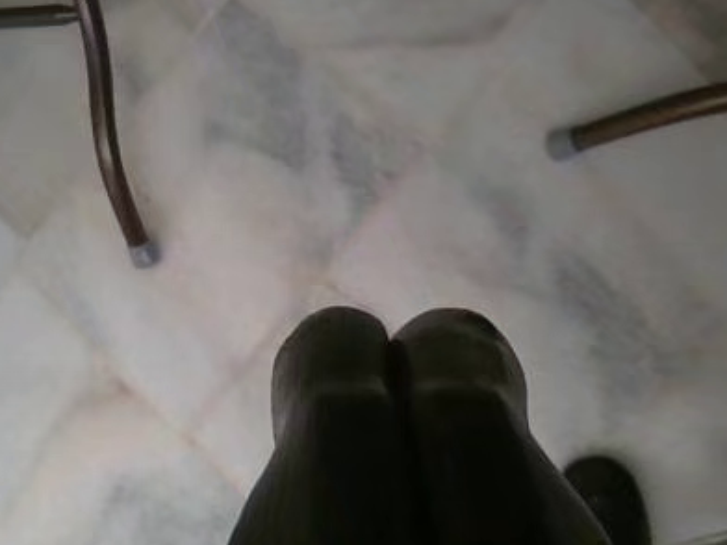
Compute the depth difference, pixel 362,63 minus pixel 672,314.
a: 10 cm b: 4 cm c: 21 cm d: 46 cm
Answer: a
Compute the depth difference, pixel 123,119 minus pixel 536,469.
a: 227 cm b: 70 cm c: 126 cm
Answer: b
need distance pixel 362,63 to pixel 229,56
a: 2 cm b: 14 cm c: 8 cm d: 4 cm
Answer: b
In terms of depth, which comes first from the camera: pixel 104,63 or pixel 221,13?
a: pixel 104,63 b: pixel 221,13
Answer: a
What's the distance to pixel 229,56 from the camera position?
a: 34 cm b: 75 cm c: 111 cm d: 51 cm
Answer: b
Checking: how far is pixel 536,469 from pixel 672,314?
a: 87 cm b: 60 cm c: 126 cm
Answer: b
